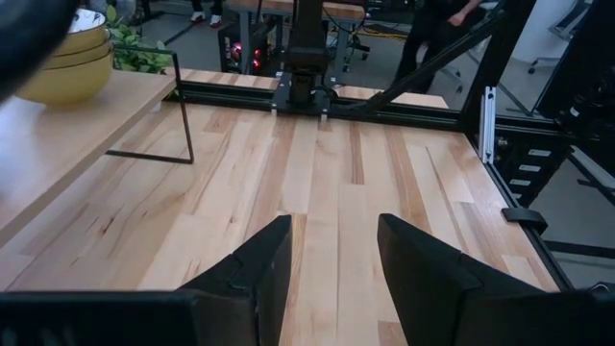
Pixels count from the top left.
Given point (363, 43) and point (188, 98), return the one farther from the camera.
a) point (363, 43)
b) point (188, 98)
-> a
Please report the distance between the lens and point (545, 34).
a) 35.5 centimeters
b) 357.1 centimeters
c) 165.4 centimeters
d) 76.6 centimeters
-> b
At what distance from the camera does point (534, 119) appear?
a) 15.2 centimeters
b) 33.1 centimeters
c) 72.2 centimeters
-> c
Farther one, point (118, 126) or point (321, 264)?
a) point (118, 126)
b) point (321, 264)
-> b
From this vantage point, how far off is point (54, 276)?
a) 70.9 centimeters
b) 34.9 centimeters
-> b
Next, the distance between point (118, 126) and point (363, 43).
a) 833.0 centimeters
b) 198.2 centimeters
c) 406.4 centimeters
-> c
